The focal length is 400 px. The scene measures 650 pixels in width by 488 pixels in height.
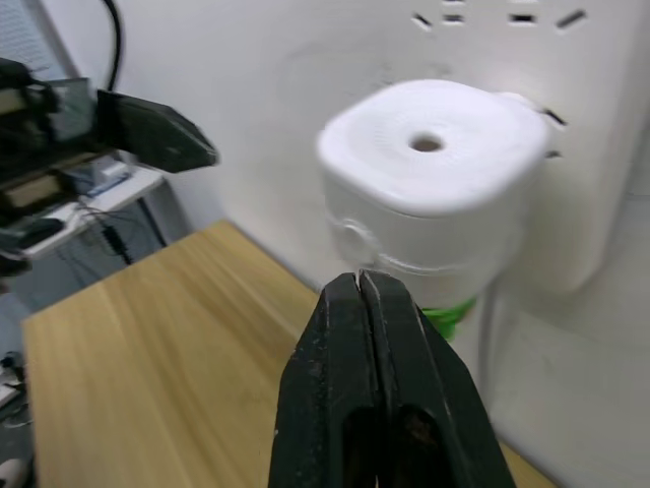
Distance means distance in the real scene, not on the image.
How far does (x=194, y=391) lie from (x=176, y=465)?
6.8 centimetres

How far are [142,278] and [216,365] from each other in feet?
0.768

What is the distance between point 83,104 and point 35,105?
2.0cm

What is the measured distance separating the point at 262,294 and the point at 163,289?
0.150 m

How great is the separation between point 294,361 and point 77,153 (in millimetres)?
161

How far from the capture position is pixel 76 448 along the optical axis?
1.149 ft

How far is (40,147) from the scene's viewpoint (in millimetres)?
163

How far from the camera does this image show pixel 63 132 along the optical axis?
0.556 ft

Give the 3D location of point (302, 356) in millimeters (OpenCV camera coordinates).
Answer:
(-4, 20, 68)

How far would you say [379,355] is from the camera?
0.066 metres

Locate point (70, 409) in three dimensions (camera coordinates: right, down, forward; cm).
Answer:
(-25.3, 16.6, 38.7)

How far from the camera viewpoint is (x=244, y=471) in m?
0.300

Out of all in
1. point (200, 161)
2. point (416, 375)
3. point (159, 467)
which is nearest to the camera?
point (416, 375)

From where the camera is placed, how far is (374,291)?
0.257 ft

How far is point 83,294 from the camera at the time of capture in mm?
551

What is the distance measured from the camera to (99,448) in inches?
13.57

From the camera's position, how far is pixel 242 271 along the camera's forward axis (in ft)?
1.676

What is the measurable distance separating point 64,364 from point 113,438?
0.145 m

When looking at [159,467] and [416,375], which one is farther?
[159,467]

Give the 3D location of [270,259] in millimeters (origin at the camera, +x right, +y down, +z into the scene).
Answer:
(-73, 24, 522)

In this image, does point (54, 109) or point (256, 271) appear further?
point (256, 271)

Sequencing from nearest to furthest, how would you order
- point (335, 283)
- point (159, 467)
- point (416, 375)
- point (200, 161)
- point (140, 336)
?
point (416, 375) → point (335, 283) → point (200, 161) → point (159, 467) → point (140, 336)

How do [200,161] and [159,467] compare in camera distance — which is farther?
[159,467]
